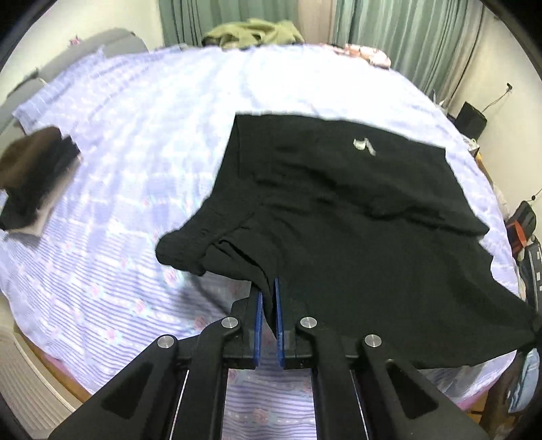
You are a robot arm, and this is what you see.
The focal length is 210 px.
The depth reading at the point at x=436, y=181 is 12.6 inches.
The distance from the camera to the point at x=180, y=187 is 11.2 inches.
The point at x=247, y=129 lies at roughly 13.2 inches from the camera.
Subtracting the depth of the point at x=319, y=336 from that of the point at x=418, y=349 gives 4.1 inches.
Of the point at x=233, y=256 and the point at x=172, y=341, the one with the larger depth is the point at x=233, y=256.
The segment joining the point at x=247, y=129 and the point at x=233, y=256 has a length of 10.7 inches.
